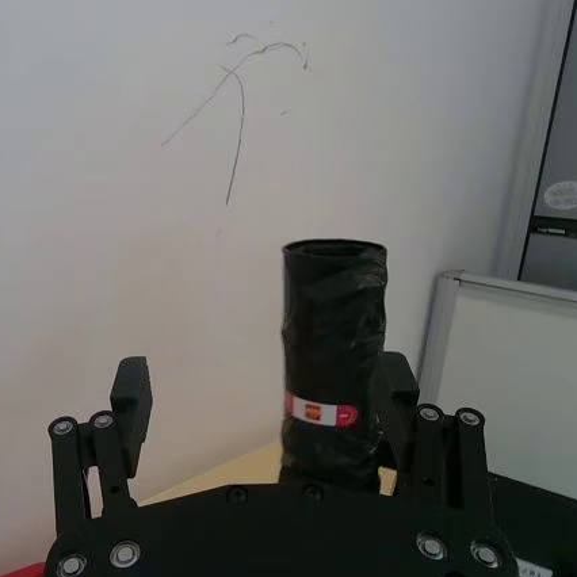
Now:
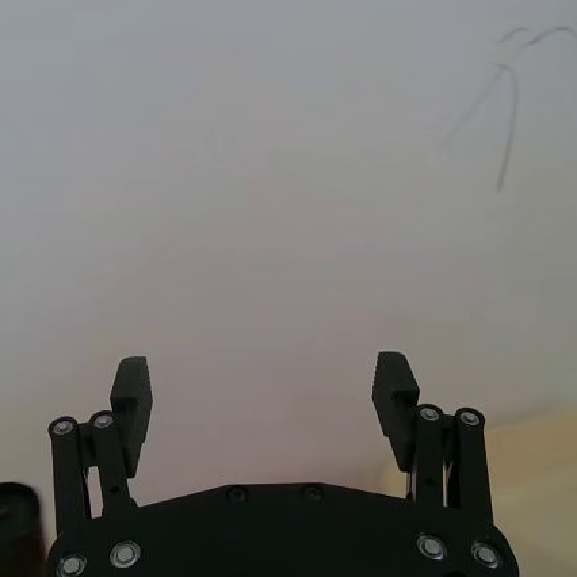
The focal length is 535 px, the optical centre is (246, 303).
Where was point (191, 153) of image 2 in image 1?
out of view
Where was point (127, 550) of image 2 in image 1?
on the gripper
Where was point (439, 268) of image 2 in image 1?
[159, 290]
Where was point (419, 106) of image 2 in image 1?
[130, 97]
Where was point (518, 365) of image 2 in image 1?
[248, 393]
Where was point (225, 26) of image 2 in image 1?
out of view
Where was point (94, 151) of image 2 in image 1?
out of view
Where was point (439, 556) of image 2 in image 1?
on the gripper
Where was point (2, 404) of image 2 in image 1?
out of view
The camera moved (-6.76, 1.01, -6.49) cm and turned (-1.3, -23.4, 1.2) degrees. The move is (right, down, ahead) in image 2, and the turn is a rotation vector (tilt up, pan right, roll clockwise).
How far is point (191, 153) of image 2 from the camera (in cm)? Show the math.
Same point in image 1: out of view, so can't triangulate
Depth by eye ≈ 34.8 cm
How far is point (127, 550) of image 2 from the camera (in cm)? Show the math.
Same point in image 1: it moves with the camera, so can't triangulate
Depth by eye ≈ 10.3 cm
